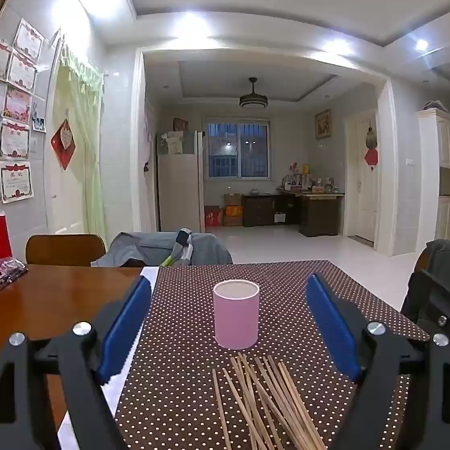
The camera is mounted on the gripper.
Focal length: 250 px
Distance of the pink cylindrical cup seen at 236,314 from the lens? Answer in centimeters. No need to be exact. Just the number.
39
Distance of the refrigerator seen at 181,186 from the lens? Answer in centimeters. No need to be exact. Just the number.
373
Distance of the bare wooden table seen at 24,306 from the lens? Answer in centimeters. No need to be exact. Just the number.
44
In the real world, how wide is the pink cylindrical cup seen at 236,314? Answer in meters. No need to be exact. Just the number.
0.08
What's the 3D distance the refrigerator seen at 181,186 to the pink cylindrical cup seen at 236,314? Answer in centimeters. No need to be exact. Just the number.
347
